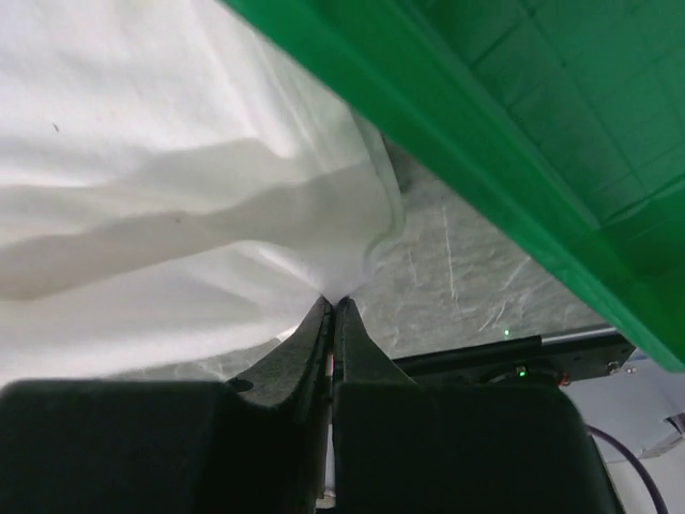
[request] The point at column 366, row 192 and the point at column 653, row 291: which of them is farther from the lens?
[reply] point at column 653, row 291
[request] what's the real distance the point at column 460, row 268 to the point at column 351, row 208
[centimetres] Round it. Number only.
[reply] 9
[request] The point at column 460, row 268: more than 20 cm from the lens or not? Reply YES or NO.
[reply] YES
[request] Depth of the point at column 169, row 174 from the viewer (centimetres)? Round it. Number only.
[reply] 19
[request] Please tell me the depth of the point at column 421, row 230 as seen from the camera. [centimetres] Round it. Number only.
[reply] 23
